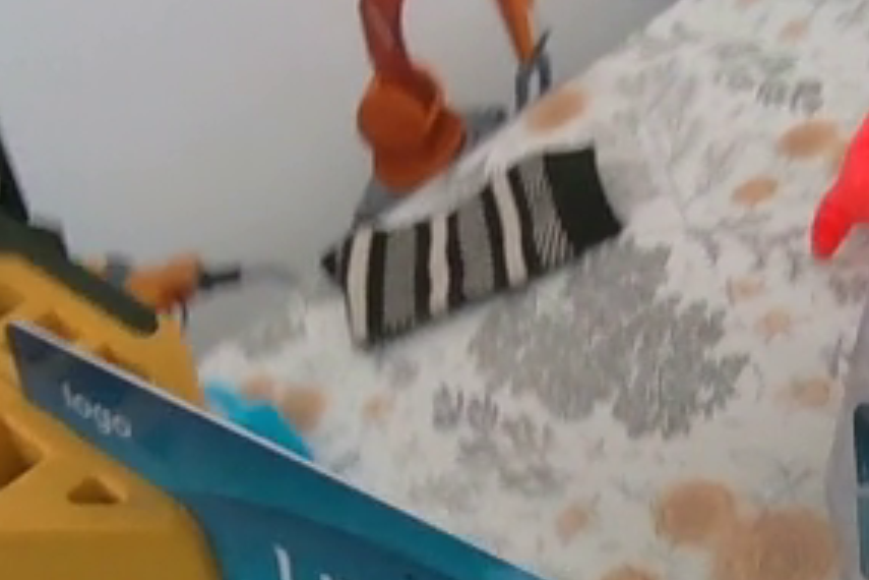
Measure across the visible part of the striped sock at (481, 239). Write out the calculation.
Real size: about 14.4 cm
Endpoints: (346, 295), (603, 190)
Apparent size = sqrt((603 - 346)^2 + (295 - 190)^2) = 278 px
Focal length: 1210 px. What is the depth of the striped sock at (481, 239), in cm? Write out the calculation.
Distance from the camera = focal length * real size / apparent size = 1210 * 14.4 / 278 = 62.7 cm
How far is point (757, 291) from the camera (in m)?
0.518
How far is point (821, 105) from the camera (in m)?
0.592
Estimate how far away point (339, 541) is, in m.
0.147
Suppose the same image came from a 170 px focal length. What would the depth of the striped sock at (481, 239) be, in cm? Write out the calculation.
Distance from the camera = focal length * real size / apparent size = 170 * 14.4 / 278 = 8.8 cm
